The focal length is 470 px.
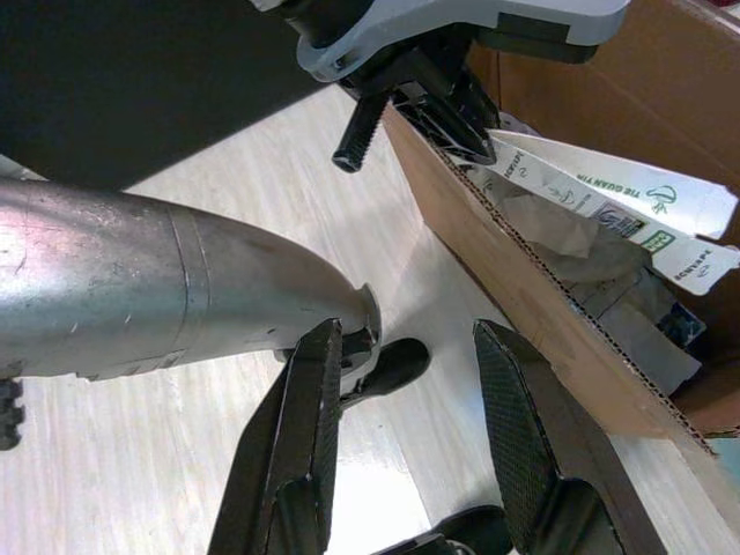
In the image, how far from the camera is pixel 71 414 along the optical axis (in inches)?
29.63

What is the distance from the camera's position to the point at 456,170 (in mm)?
316

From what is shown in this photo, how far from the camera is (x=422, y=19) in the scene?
161 millimetres

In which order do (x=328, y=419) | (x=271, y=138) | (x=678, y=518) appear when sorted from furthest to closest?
1. (x=271, y=138)
2. (x=678, y=518)
3. (x=328, y=419)

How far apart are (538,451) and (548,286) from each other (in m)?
0.215

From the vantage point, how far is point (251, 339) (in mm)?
274

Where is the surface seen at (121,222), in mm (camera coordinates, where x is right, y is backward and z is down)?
(-109, -206, -22)

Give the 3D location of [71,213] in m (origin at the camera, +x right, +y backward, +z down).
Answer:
(-0.122, -0.191, -0.024)

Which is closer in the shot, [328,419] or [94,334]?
[328,419]

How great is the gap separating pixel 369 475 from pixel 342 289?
1.260ft

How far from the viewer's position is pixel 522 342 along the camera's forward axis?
0.096 metres

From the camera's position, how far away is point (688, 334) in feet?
1.721

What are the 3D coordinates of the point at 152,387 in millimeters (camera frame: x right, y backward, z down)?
(-340, -732, 180)

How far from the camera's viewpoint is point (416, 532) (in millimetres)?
597

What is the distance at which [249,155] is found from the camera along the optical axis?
2.841 ft

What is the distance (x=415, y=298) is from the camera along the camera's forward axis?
2.297 feet

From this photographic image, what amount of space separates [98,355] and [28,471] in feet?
2.400

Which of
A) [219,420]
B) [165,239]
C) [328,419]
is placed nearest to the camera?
[328,419]

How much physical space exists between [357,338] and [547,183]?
19.8 cm

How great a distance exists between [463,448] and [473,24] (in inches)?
21.96

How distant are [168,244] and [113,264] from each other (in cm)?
2.9

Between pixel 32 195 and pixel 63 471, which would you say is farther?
pixel 63 471

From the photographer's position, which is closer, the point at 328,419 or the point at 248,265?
the point at 328,419
